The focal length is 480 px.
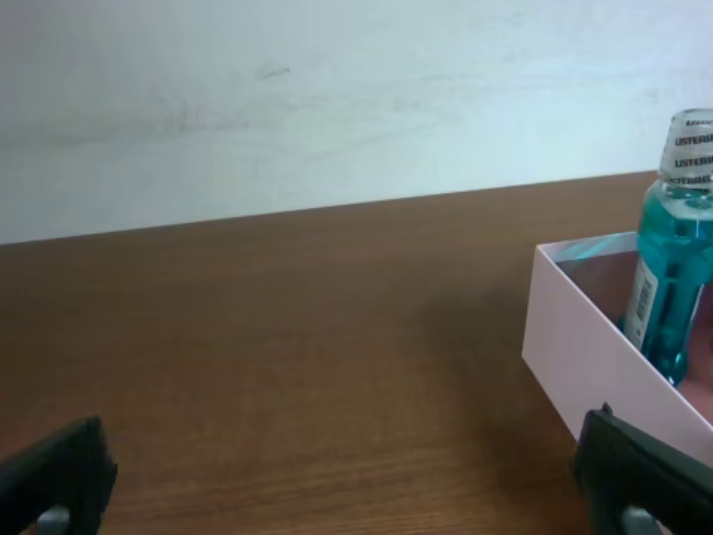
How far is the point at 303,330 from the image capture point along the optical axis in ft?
1.33

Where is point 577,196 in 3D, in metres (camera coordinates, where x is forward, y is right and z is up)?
(0.593, 0.269, 0.086)

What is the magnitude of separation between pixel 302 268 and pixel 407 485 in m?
0.27

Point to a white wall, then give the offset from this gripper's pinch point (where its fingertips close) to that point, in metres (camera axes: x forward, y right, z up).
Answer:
[315,103], offset (0.477, -0.046, 0.229)

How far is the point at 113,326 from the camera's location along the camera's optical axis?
0.43m

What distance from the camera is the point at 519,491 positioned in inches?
10.45

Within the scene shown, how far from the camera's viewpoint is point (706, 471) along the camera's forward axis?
0.07 meters

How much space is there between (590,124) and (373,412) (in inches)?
19.18

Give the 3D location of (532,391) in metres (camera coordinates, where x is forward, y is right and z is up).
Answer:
(0.326, 0.119, -0.084)

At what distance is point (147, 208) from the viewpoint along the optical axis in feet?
2.04

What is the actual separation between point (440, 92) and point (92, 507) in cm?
57.0

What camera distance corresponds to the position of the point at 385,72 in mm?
561

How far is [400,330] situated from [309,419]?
0.367ft

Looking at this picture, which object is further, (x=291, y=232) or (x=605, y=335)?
(x=291, y=232)

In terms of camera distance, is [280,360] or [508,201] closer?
[280,360]

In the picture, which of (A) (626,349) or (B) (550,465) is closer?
(A) (626,349)

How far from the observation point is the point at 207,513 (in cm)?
26.8

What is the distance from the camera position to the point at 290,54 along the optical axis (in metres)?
0.54
